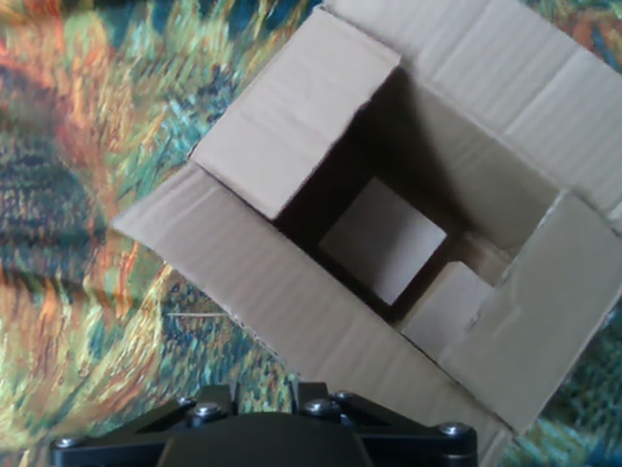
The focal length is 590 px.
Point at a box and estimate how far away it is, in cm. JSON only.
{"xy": [454, 103], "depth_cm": 29.6}
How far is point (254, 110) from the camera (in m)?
0.298
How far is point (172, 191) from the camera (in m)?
0.282
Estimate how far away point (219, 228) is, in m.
0.277
